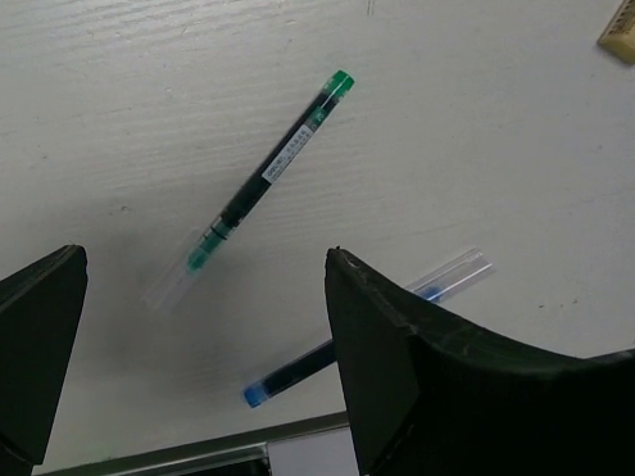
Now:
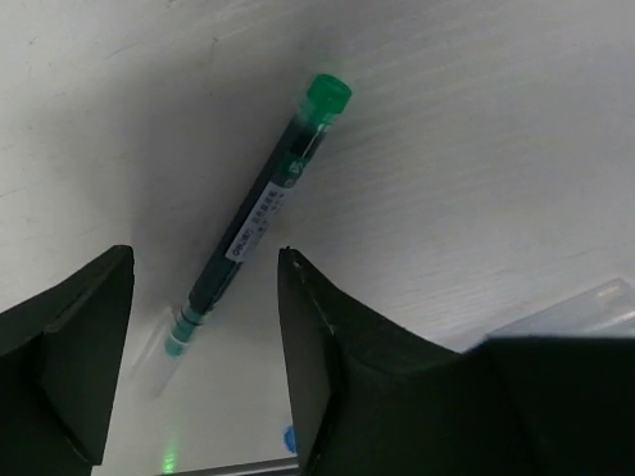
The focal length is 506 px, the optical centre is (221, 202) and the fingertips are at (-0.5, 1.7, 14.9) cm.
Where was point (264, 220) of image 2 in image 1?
[293, 151]
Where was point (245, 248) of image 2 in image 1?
[276, 170]
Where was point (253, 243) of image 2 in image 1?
[282, 168]
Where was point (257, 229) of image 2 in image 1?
[287, 157]
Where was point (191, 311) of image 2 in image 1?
[223, 224]
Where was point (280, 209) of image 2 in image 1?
[304, 145]
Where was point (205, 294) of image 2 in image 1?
[238, 209]
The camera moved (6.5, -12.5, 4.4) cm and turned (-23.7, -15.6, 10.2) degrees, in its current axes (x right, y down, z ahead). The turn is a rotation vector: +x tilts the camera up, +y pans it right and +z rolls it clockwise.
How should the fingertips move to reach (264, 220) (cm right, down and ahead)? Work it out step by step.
Match in image 1: (293, 151)
Lens distortion: small
With the camera's turn undone = (293, 151) rotated by (23.7, 15.6, -10.2) degrees = (433, -130)
Parallax in y = -130 - 220 = -350 px
Pixels from centre = -130 - 202 = -332 px
Depth = (focal length * move down - pixels from centre * move ahead) / parallax = (506 * (-12.5) - (-332) * 4.4) / (-350) = (-6325 - (-1460.8)) / (-350) = -4864.2 / (-350) = 13.9 cm
Right of the camera = (x - centre x) * depth / focal length = (264 - 221) * 13.9 / 506 = 1.2 cm
Down from the camera = (y - centre y) * depth / focal length = (220 - 202) * 13.9 / 506 = 0.5 cm
Offset = (right, down, depth) - fingertips = (1.2, 0.5, 13.9) - (-0.5, 1.7, 14.9) = (1.7, -1.2, -1.0) cm
Would the fingertips close on that exact spot? maybe
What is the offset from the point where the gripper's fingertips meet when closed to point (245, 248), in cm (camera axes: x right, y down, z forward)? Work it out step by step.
Match in image 1: (276, 170)
Lens distortion: small
With the camera's turn undone = (276, 170) rotated by (23.7, 15.6, -10.2) degrees = (413, -97)
Parallax in y = -97 - 248 = -345 px
Pixels from centre = -97 - 202 = -299 px
Depth = (focal length * move down - pixels from centre * move ahead) / parallax = (506 * (-12.5) - (-299) * 4.4) / (-345) = (-6325 - (-1315.6)) / (-345) = -5009.4 / (-345) = 14.5 cm
Right of the camera = (x - centre x) * depth / focal length = (245 - 221) * 14.5 / 506 = 0.7 cm
Down from the camera = (y - centre y) * depth / focal length = (248 - 202) * 14.5 / 506 = 1.3 cm
Offset = (right, down, depth) - fingertips = (0.7, 1.3, 14.5) - (-0.5, 1.7, 14.9) = (1.2, -0.4, -0.4) cm
Would the fingertips close on that exact spot? yes
